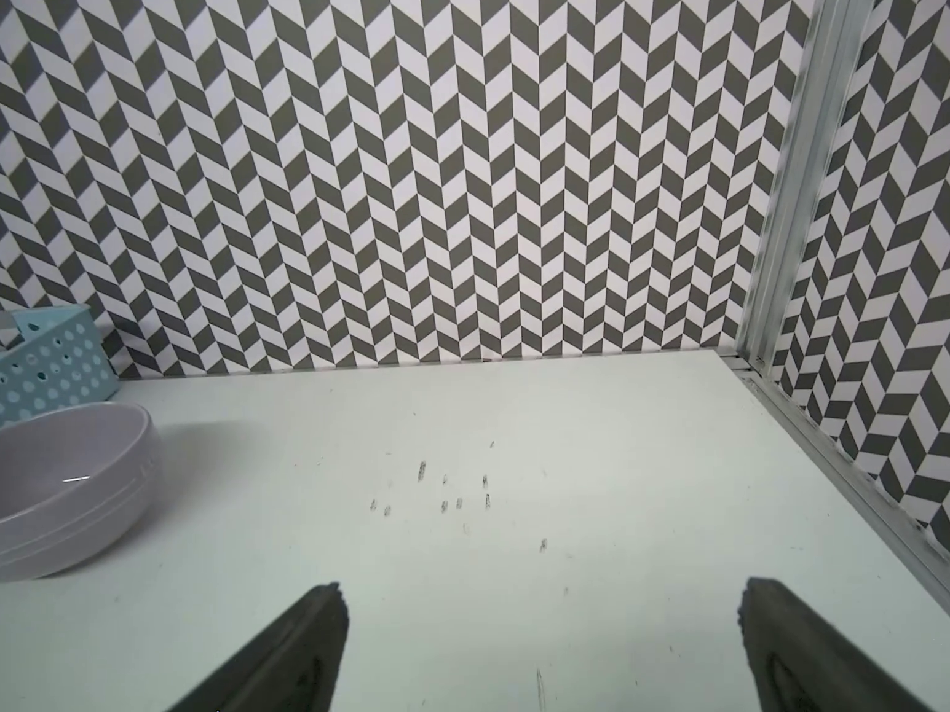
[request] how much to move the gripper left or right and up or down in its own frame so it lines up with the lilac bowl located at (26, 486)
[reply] Left: 34.4 centimetres / down: 12.3 centimetres.
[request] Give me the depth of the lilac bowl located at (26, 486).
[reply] 29.4 centimetres.
